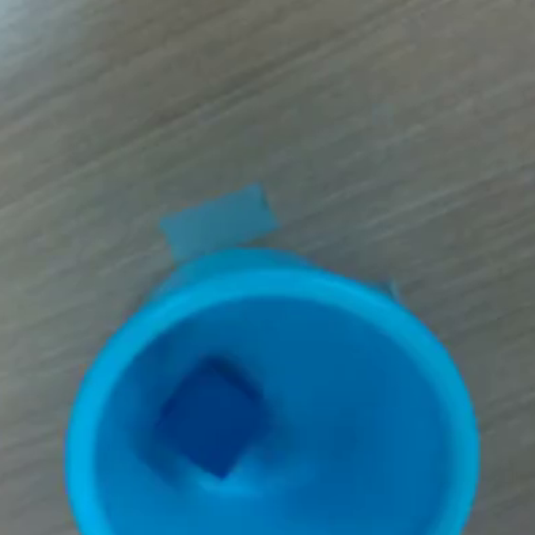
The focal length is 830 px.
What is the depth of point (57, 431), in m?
0.280
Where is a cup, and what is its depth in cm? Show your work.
Position in the image: (98, 397)
Opposite edges: (74, 405), (471, 405)
Span in the image = 471 - 74 = 397 px
Physical span: about 9.6 cm
Distance from the camera = focal length * physical span / span in the image = 830 * 9.6 / 397 = 20.1 cm
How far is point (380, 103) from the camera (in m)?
0.252
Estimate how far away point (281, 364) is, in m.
0.268
